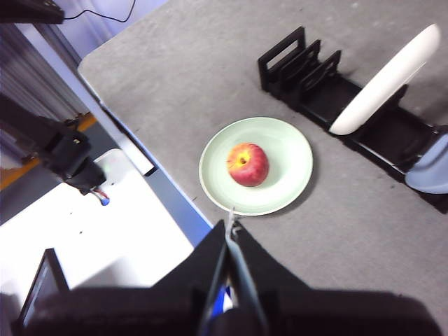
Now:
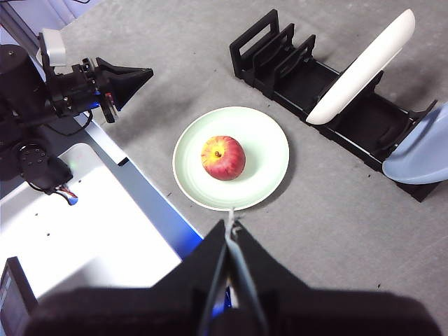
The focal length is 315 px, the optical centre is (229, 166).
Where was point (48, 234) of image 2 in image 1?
[81, 232]
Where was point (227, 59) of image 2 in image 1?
[255, 73]
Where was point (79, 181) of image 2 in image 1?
[112, 184]
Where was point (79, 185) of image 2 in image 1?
[112, 188]
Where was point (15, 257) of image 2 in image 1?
[52, 249]
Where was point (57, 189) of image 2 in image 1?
[92, 190]
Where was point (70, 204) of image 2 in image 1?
[103, 204]
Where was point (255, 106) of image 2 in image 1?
[280, 117]
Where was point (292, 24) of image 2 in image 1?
[318, 41]
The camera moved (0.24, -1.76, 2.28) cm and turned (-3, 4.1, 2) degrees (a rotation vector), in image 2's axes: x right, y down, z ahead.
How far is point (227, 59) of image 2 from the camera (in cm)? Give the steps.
In image 1: (255, 73)
Lens distortion: small
Corrected for the turn = (255, 73) rotated by (3, -4.1, -2) degrees = (229, 55)
Shift in y = 55 - 59 = -4 px, too small to triangulate
Depth ≈ 66.3 cm
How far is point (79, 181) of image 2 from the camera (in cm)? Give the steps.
In image 1: (112, 184)
Lens distortion: small
Corrected for the turn = (112, 184) rotated by (3, -4.1, -2) degrees = (86, 172)
Shift in y = 172 - 181 = -9 px, too small to triangulate
Depth ≈ 57.9 cm
